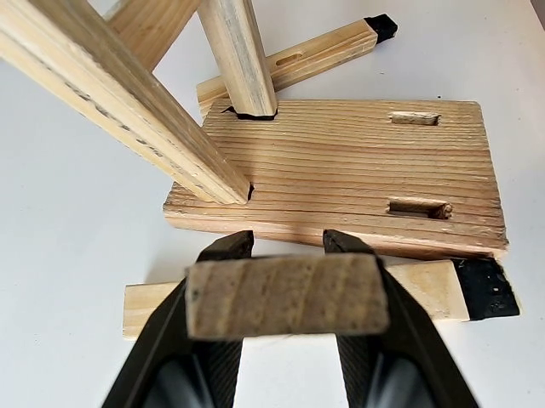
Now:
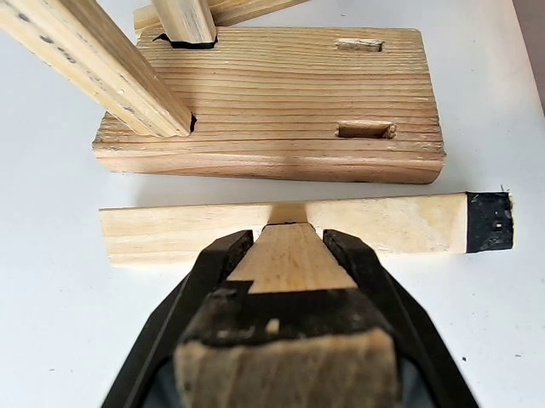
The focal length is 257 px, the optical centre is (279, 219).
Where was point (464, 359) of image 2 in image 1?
out of view
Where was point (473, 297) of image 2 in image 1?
out of view
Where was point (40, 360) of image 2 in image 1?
out of view
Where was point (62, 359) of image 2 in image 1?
out of view
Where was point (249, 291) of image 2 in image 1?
on the gripper
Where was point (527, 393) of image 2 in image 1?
out of view
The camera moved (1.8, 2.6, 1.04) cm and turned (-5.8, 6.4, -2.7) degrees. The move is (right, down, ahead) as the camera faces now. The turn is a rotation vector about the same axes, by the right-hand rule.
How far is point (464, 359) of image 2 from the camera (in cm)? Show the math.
Same point in image 1: out of view, so can't triangulate
Depth by eye ≈ 14.9 cm
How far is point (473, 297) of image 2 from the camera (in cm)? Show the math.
Same point in image 1: out of view, so can't triangulate
Depth by eye ≈ 16.1 cm
